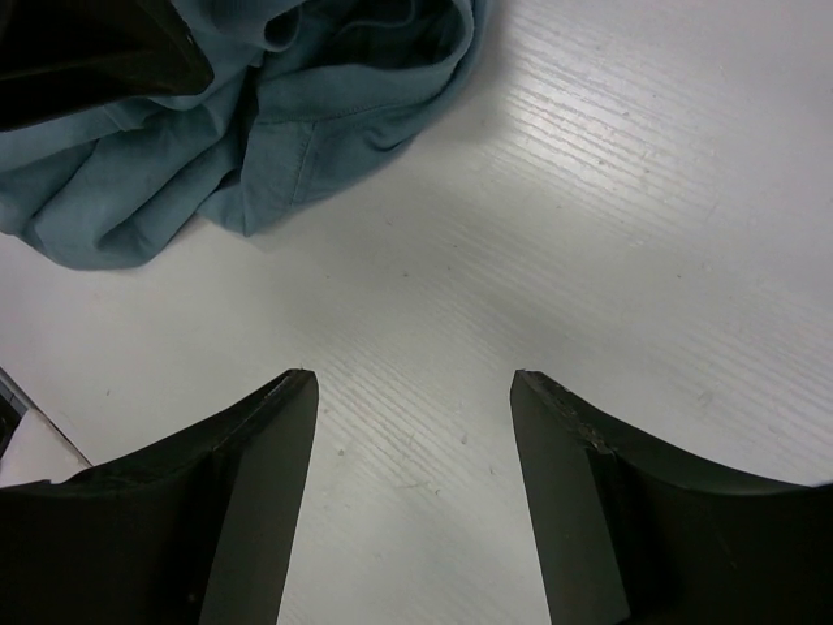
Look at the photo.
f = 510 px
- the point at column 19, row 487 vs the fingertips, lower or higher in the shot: lower
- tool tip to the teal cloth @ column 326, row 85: 14 cm
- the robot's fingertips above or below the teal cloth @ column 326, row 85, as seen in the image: below
